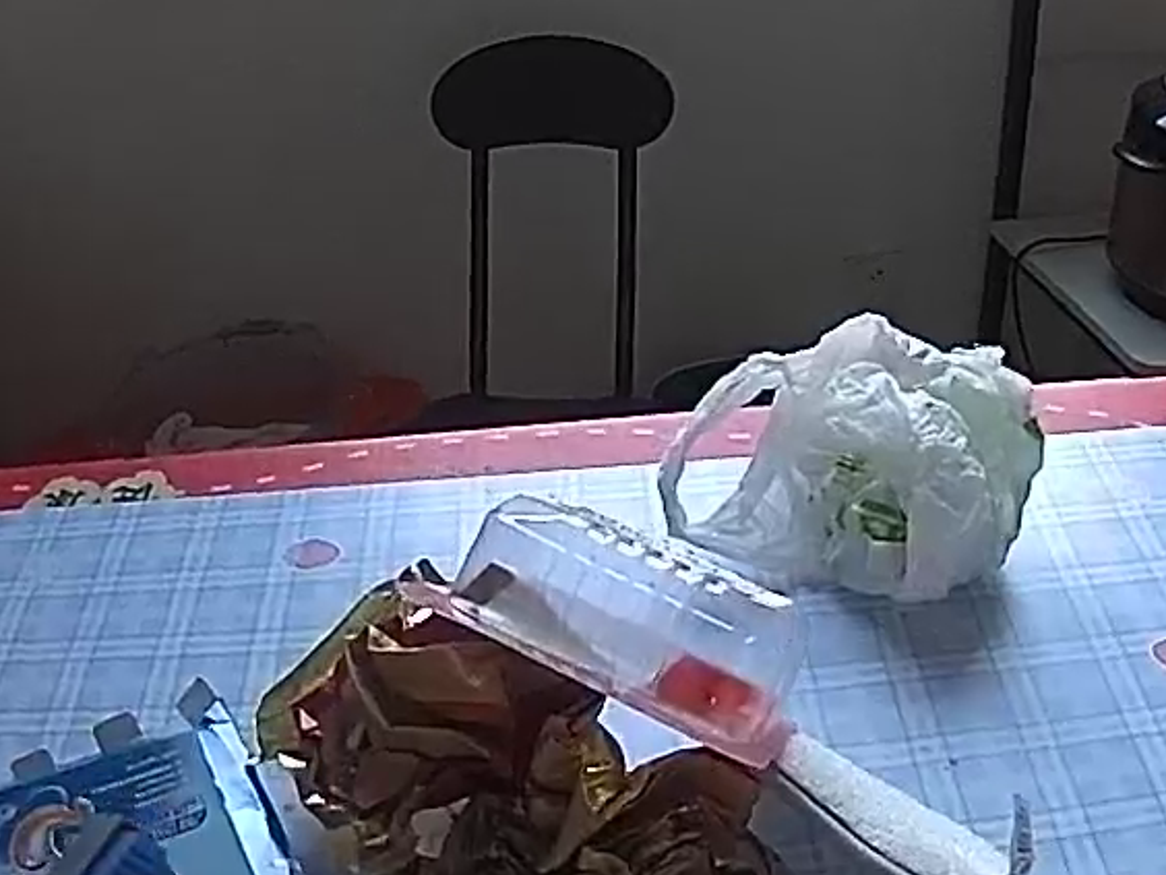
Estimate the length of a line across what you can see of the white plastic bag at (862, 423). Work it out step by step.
Physical span ≈ 14.0 cm
Opposite edges: (820, 581), (890, 323)
Span in the image = √((890 − 820)² + (581 − 323)²) = 267 px
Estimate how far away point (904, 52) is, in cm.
149.2
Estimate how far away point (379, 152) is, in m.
1.385
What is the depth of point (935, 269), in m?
1.699
